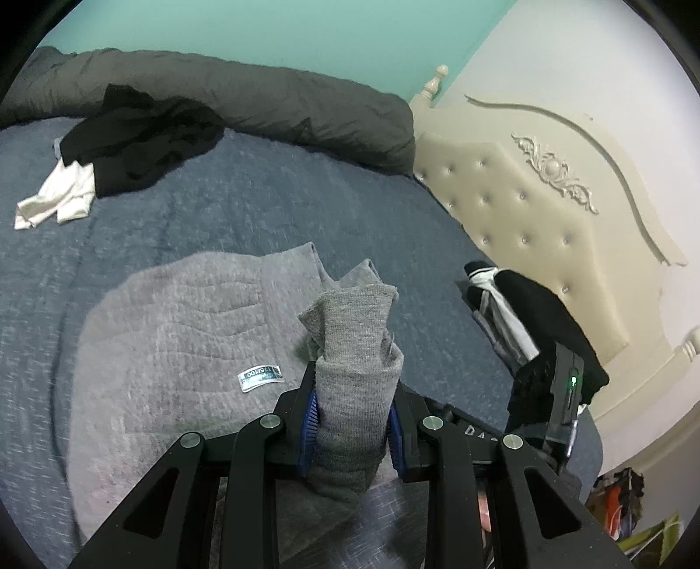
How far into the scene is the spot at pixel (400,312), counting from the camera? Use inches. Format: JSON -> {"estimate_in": 16.8}
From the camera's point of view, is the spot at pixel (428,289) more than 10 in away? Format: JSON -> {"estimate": true}
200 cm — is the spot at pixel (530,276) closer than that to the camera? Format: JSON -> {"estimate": true}
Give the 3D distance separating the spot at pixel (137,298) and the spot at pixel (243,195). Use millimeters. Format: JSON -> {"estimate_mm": 303}
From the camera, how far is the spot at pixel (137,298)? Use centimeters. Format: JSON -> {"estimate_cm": 18.4}
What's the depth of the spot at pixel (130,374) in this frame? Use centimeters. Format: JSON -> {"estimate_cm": 14.7}
